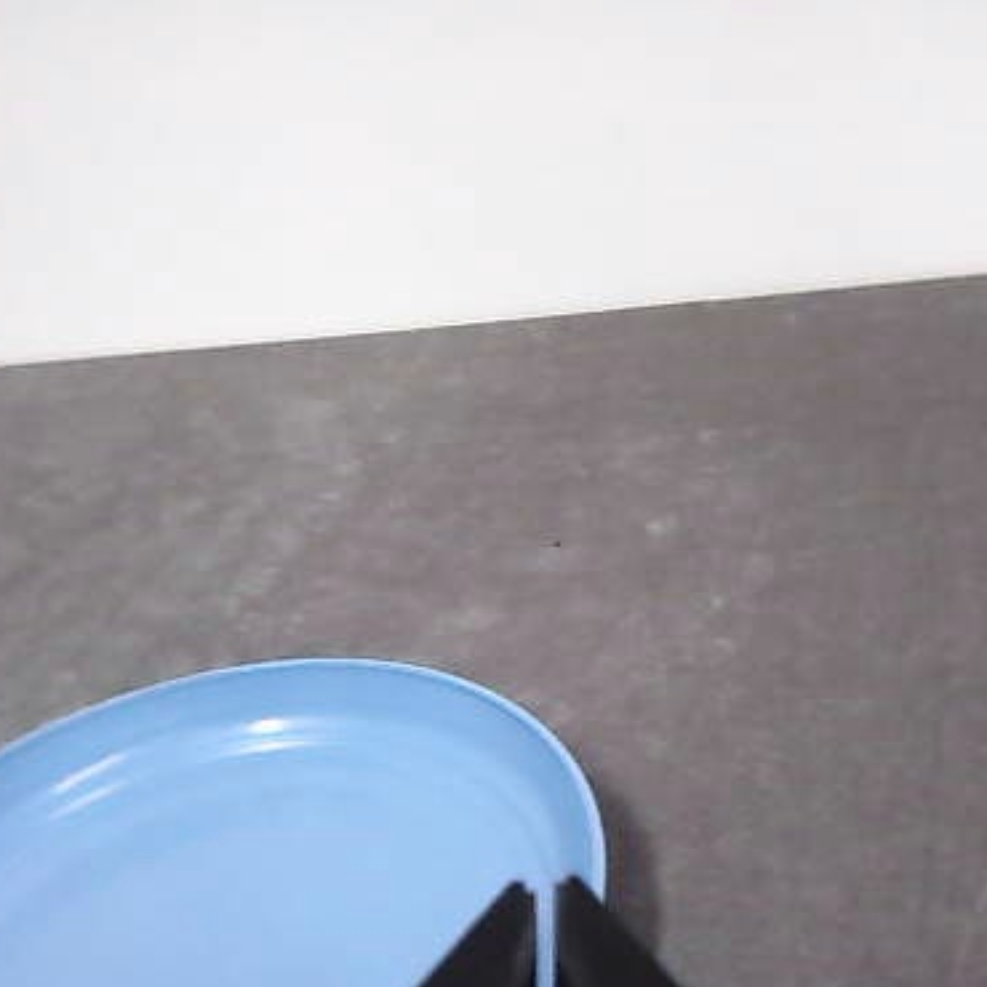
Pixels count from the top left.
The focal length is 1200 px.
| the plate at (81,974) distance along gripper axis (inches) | 6 |
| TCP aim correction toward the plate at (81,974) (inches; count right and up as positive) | (-5, -5) |
